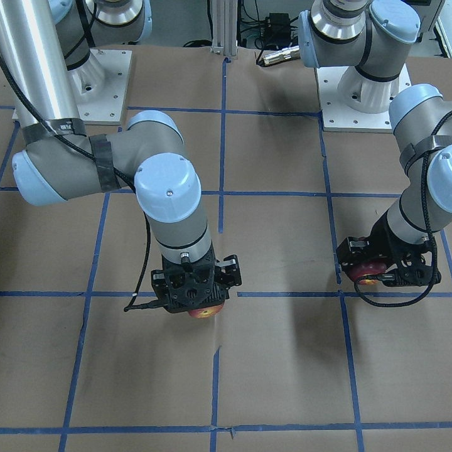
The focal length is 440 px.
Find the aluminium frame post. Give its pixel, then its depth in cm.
(225, 12), 109.0 cm
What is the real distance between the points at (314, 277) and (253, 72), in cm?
59.5
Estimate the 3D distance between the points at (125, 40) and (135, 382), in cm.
73.2
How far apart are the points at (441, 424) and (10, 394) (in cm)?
74.1
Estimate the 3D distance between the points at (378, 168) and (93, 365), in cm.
74.0
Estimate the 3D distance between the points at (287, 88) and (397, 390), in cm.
76.4
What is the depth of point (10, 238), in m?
0.90
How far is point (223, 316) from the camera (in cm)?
83.0
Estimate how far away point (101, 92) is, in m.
1.08
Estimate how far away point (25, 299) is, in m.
0.83
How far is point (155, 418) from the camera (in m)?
0.74
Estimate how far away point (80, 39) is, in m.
0.94
